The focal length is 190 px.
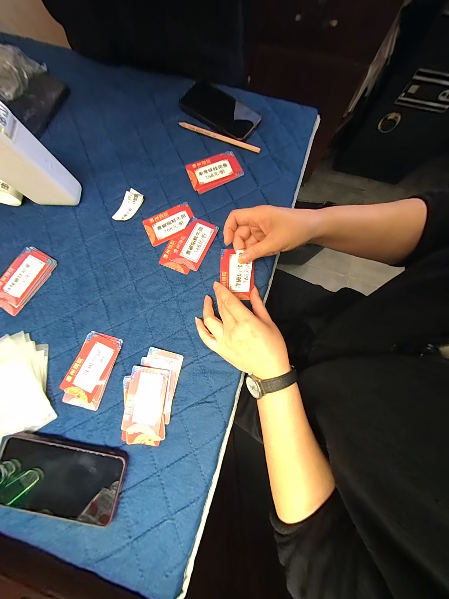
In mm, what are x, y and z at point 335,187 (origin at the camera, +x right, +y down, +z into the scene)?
(751, -762, 1279)

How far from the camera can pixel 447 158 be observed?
44.07 inches

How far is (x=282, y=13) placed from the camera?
0.593 metres

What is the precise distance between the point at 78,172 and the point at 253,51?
34.29 inches

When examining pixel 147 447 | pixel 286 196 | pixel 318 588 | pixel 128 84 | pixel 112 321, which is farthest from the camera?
pixel 128 84

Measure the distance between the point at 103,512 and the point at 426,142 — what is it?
1.950 meters

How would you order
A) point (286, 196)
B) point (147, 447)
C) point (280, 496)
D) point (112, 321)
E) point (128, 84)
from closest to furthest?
1. point (280, 496)
2. point (147, 447)
3. point (112, 321)
4. point (286, 196)
5. point (128, 84)

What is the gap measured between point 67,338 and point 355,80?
129.3 cm

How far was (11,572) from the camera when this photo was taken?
0.224 meters

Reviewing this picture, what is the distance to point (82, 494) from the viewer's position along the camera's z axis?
1.511 feet

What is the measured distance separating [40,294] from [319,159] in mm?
1640

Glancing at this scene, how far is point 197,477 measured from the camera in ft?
0.826

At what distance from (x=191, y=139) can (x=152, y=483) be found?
0.563 metres

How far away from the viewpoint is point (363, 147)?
112.9 cm

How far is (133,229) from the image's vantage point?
0.326 meters

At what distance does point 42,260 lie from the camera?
306 millimetres

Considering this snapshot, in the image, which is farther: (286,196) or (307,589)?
(286,196)

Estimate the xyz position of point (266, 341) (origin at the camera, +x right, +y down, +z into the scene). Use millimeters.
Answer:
(53, 53, 236)

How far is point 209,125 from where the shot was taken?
1.170ft

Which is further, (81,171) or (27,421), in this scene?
(81,171)

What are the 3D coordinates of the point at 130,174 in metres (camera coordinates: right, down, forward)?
(-0.175, -0.232, 0.349)

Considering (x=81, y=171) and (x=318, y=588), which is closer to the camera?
(x=318, y=588)

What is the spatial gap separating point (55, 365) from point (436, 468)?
420mm
